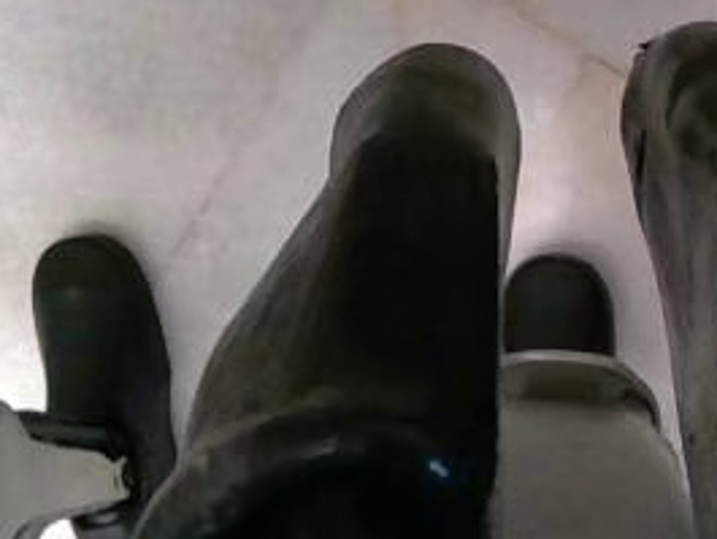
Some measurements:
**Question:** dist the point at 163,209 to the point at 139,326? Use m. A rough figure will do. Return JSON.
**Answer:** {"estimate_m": 0.07}

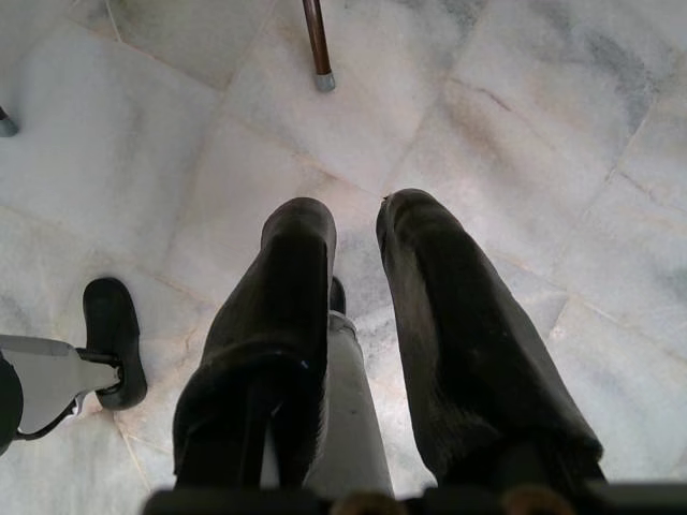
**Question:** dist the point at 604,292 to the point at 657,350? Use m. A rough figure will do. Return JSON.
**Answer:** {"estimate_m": 0.13}

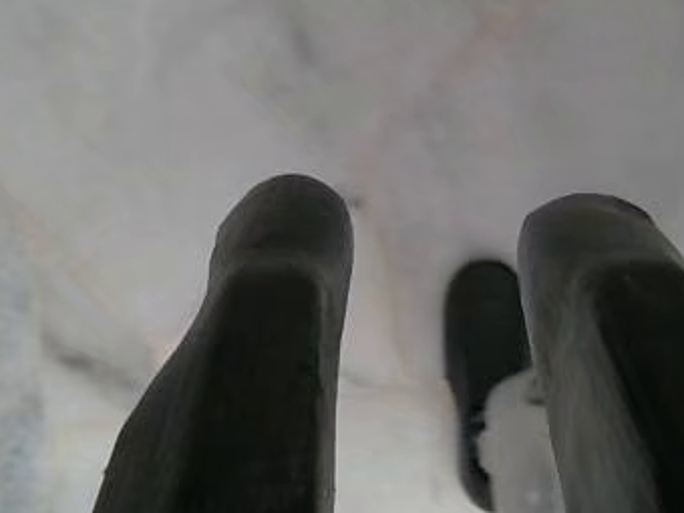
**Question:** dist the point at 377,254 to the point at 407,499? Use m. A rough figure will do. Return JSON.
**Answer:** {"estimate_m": 0.20}

